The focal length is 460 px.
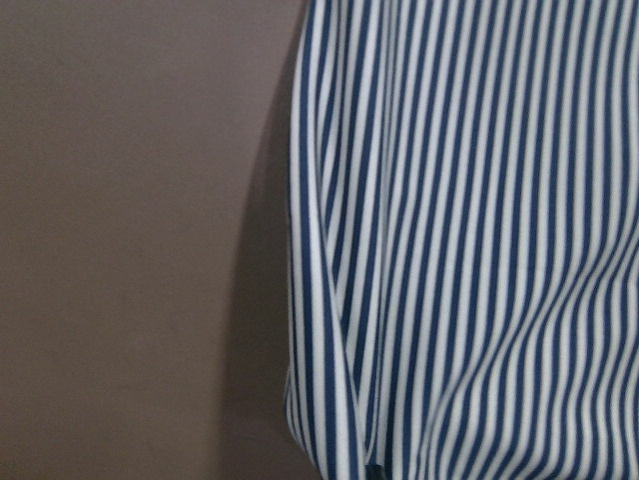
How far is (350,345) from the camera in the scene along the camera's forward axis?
0.535 feet

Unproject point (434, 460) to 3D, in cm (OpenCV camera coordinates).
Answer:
(4.4, 8.4, 17.8)

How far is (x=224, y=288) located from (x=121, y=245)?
43 mm

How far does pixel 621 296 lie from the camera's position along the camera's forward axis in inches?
7.43

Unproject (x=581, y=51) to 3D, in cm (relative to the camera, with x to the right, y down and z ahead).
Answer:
(10.6, -7.8, 18.8)

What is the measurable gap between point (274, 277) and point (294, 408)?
0.05 meters

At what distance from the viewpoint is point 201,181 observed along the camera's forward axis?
181 mm

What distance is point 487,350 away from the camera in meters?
0.18

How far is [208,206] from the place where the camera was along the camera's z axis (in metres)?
0.18

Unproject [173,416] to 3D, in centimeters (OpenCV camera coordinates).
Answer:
(-5.7, 6.7, 18.0)

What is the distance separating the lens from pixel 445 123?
0.18 metres

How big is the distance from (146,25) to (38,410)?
0.507 feet

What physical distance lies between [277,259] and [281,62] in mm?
77

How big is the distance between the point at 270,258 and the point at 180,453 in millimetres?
83

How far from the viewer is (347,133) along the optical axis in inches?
6.60

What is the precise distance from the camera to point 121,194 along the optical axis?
0.589 ft

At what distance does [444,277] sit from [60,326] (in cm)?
15.0

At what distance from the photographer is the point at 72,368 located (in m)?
0.18
